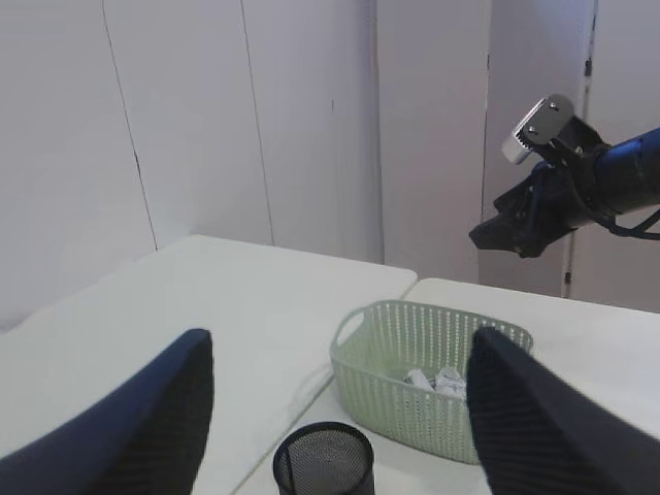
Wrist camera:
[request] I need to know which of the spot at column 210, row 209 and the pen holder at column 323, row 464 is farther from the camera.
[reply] the spot at column 210, row 209
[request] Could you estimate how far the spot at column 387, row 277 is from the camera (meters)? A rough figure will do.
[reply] 0.94 meters
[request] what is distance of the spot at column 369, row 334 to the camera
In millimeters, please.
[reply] 660 millimeters
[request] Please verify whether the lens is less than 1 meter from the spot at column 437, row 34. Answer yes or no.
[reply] no
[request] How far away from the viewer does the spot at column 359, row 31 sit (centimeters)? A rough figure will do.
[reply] 177 centimeters
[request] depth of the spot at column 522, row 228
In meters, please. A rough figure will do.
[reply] 0.53 meters
